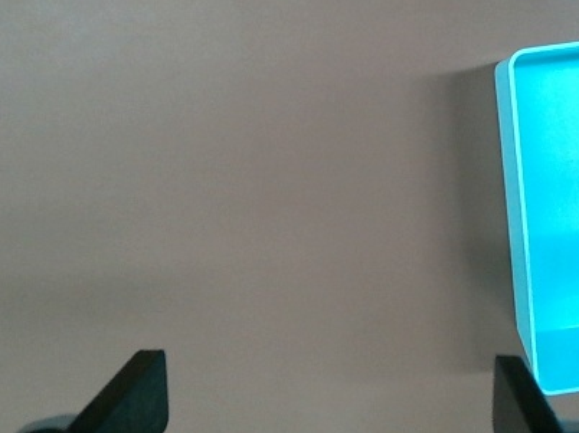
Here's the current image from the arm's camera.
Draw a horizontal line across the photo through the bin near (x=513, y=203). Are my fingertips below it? Yes.
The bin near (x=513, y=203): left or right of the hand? Right.
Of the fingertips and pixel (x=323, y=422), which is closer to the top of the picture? The fingertips.
